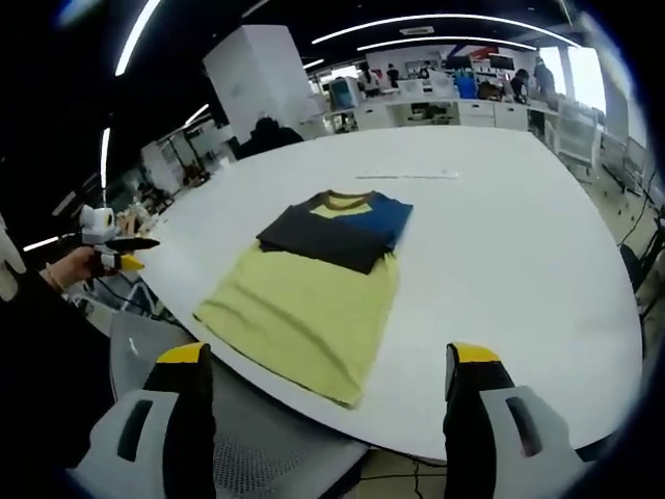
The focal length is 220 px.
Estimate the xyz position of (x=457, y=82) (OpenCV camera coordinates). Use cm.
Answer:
(133.3, -173.4, 147.1)

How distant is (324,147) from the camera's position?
1.006m

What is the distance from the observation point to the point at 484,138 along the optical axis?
0.620 meters

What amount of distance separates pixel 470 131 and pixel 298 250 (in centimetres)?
90.0

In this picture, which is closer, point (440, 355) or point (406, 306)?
point (440, 355)

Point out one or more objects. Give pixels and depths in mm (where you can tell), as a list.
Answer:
- grey chair [260, 447]
- garment [312, 286]: 356 mm

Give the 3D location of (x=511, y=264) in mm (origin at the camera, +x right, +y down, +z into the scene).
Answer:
(282, 21, 252)

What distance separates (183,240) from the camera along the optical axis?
28.92 inches

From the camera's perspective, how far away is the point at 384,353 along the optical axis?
0.240 m

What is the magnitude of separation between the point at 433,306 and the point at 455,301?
3.2 centimetres

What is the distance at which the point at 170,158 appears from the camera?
4561mm

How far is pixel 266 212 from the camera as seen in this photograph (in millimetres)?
639

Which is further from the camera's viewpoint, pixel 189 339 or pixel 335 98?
pixel 335 98

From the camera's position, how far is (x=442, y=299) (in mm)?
264

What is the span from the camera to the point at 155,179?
4.286m

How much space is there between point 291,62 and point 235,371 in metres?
3.749

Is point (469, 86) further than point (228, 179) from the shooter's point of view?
Yes

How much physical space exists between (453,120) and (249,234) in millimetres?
4478
